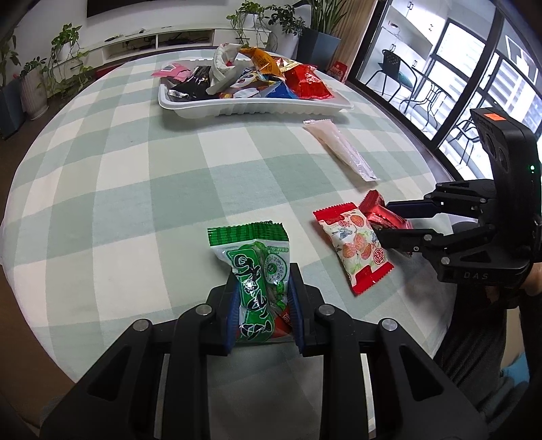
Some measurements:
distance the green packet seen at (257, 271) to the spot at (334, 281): 65 millimetres
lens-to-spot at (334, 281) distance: 140 millimetres
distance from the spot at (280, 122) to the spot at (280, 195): 120 millimetres
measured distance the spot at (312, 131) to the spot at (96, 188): 244 millimetres
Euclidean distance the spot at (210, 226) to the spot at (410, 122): 2525 millimetres
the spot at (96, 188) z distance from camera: 140 millimetres
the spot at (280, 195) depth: 174 millimetres
